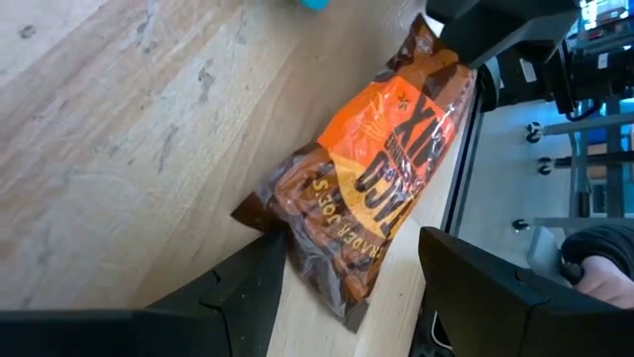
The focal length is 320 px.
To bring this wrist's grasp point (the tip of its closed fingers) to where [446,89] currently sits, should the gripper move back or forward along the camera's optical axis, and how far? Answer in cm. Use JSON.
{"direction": "forward", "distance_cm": 2.1}

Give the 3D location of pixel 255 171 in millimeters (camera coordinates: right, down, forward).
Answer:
(-23, -4, 112)

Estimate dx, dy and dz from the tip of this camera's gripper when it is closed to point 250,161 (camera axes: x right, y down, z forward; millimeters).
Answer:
(-34, -26, 1)

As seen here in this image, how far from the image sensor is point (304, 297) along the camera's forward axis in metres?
0.120

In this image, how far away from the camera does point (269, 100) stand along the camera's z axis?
117mm

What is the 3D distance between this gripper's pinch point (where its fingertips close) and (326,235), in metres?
0.008

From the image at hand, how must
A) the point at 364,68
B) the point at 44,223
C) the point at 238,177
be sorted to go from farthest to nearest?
1. the point at 364,68
2. the point at 238,177
3. the point at 44,223

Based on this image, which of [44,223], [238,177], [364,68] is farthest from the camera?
[364,68]

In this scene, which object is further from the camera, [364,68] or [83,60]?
[364,68]

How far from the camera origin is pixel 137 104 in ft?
0.288

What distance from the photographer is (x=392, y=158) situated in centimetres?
12.0

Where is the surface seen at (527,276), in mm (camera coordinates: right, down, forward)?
(45, 20, 69)

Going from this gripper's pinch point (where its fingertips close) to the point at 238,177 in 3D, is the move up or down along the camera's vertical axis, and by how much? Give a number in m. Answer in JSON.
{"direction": "up", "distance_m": 0.021}

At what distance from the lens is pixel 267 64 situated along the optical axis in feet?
0.381

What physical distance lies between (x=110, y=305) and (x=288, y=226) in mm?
53

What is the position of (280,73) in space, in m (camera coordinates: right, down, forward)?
(-0.015, -0.040, 0.120)

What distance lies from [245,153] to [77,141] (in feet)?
0.152

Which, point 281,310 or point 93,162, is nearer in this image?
point 93,162

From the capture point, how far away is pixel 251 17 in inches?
4.41

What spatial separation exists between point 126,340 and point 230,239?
71 mm

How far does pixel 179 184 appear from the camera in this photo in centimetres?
9.5

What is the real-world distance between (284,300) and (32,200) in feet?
0.254

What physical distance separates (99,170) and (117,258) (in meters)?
0.024

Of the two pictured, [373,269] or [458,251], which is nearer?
[458,251]

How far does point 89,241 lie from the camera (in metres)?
0.080

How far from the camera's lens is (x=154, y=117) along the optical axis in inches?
3.56
